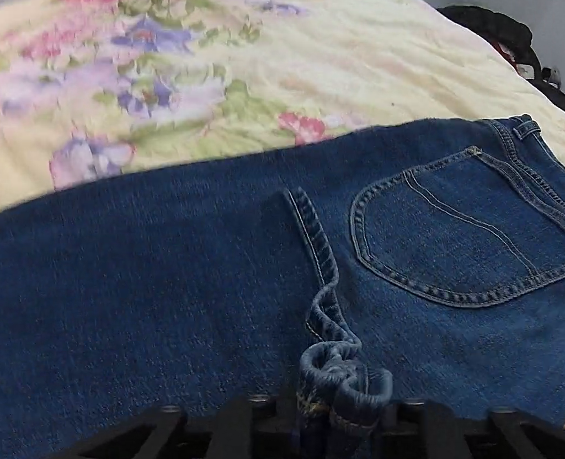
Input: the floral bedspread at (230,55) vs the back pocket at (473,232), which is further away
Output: Farther: the floral bedspread
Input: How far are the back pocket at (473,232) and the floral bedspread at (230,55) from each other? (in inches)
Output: I get 11.6 inches.
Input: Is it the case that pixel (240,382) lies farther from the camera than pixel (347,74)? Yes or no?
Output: No
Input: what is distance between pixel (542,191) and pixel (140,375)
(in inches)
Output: About 12.7 inches, straight-line.
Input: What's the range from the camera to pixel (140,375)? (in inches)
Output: About 6.8 inches from the camera.
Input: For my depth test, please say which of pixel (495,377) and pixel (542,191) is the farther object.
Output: Pixel (542,191) lies farther out.
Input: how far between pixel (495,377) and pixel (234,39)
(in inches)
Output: It comes to 16.3 inches.
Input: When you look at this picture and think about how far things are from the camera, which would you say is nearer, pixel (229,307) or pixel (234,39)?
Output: The closer one is pixel (229,307).
